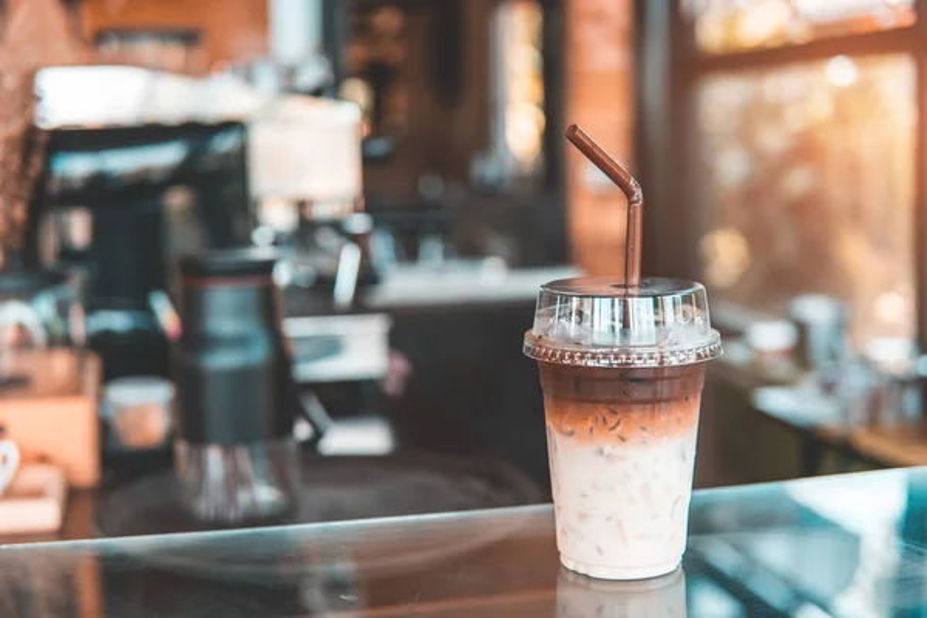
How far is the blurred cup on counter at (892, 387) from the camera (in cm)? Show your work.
Edge pixels: (896, 337), (896, 427)
Real size ≈ 19.6 cm
Size in pixels = 427 − 337 = 90 px
Focal length ≈ 1300 px
Depth = focal length × real size ÷ size in pixels = 1300 × 19.6 ÷ 90 = 283.1 cm
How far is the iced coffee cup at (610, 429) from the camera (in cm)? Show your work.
Edge pixels: (618, 281), (618, 580)
Real size ≈ 19.6 cm
Size in pixels = 580 − 281 = 299 px
Depth = focal length × real size ÷ size in pixels = 1300 × 19.6 ÷ 299 = 85.2 cm
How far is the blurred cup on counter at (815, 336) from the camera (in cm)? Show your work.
Edge pixels: (815, 293), (815, 369)
Real size ≈ 19.9 cm
Size in pixels = 369 − 293 = 76 px
Depth = focal length × real size ÷ size in pixels = 1300 × 19.9 ÷ 76 = 340.4 cm
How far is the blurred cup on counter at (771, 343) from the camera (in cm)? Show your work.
Edge pixels: (744, 338), (798, 338)
Real size ≈ 15.2 cm
Size in pixels = 798 − 744 = 54 px
Depth = focal length × real size ÷ size in pixels = 1300 × 15.2 ÷ 54 = 365.9 cm
